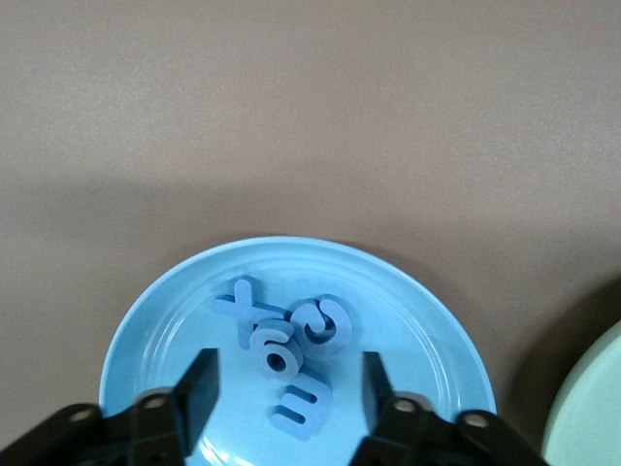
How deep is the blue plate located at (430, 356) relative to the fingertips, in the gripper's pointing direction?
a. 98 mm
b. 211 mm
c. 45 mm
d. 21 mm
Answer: d
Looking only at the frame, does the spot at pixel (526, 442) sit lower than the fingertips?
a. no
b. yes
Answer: b
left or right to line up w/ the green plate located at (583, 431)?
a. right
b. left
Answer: a
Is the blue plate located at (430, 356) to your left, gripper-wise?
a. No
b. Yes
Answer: a
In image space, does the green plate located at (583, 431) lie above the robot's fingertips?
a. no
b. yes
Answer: a
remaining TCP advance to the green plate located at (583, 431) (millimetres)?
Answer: 16 mm
